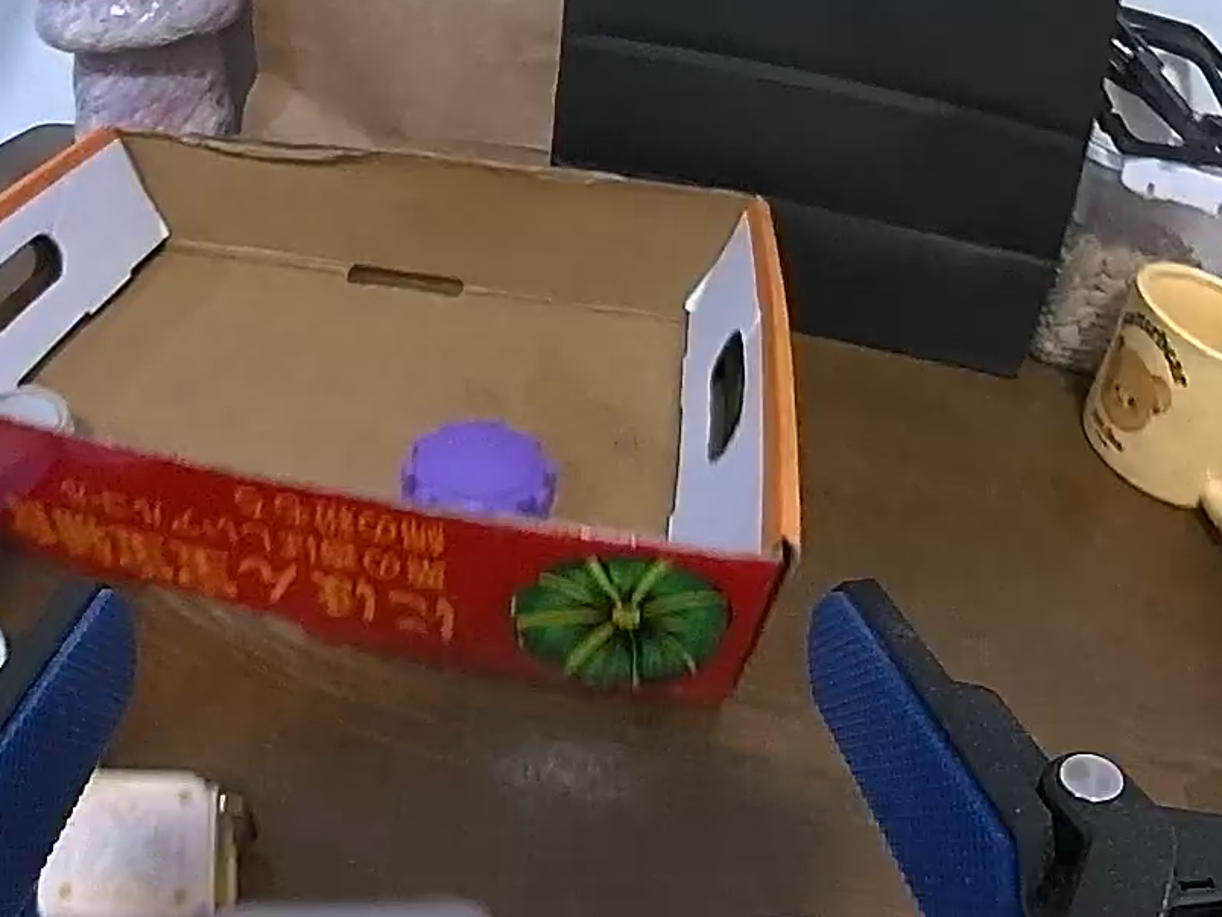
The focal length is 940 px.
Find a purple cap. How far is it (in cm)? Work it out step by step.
Location: (474, 463)
Edges: (405, 462), (555, 471)
Apparent size = √((555 - 405)² + (471 - 462)²) = 150 px
True size ≈ 5.2 cm
Depth = focal length × true size / apparent size = 940 × 5.2 / 150 = 32.6 cm
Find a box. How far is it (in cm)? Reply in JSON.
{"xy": [246, 326], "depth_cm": 42.0}
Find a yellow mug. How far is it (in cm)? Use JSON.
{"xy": [1192, 400], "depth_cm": 30.4}
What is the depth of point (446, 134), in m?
0.49
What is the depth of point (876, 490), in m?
0.34
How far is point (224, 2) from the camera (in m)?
0.51
